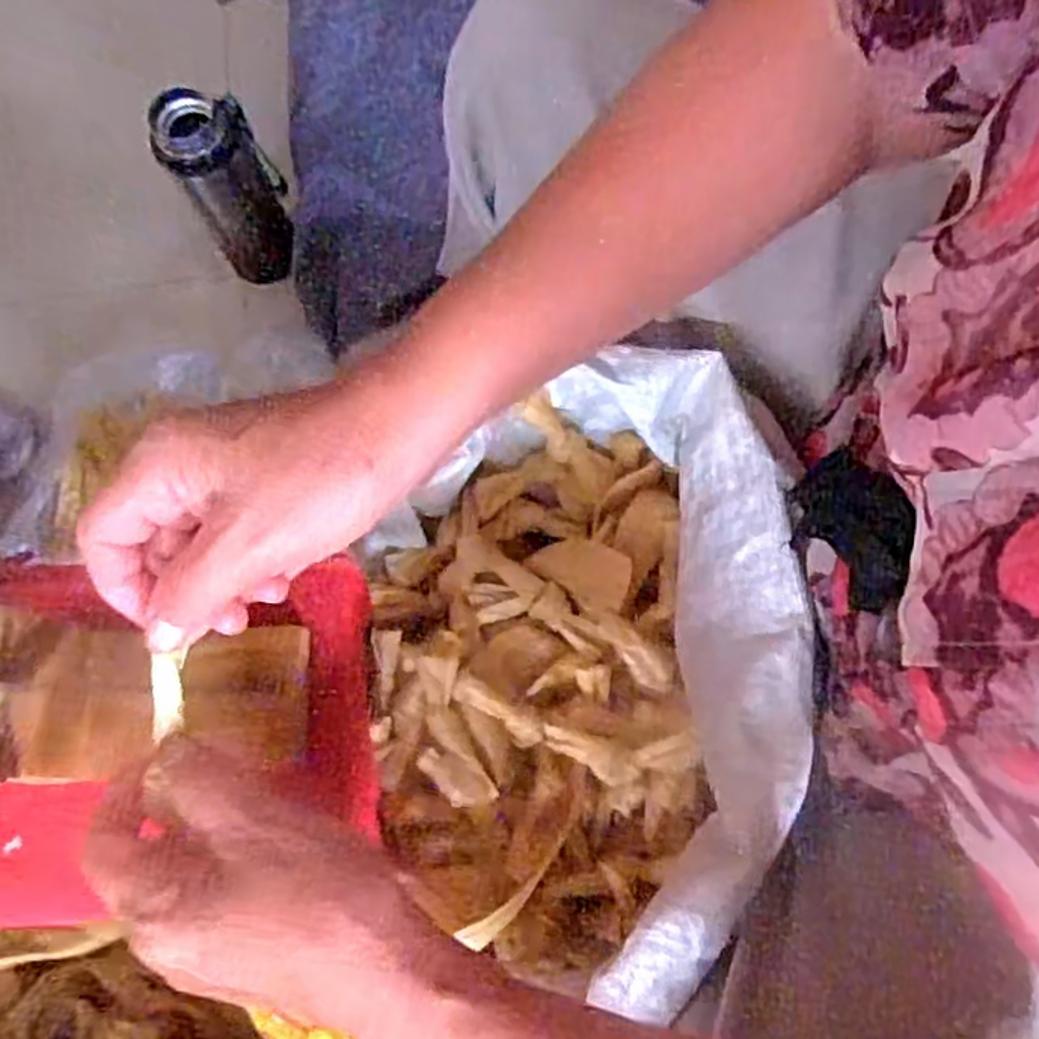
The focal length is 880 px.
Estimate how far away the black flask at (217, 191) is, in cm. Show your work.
Opposite edges: (166, 89), (283, 280)
Real span: about 20.5 cm
Span in the image = sqrt((283 - 166)^2 + (280 - 89)^2) = 224 px
Distance from the camera = focal length * real span / span in the image = 880 * 20.5 / 224 = 80.5 cm
